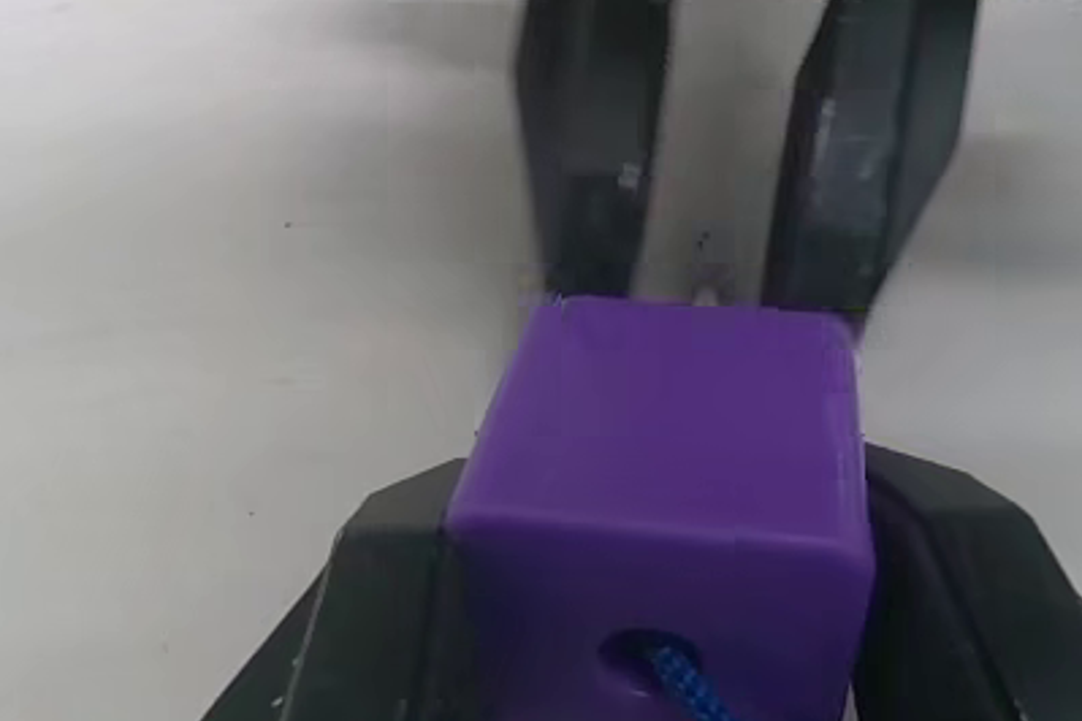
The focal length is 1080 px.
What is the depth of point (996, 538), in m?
0.073
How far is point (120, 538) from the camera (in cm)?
11.1
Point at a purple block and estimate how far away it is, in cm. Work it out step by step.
Location: (660, 481)
Opposite edges: (447, 530), (872, 556)
Apparent size = sqrt((872 - 447)**2 + (556 - 530)**2) = 426 px
Real size ~ 2.9 cm
Depth = focal length * real size / apparent size = 1080 * 2.9 / 426 = 7.4 cm
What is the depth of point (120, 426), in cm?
12.0
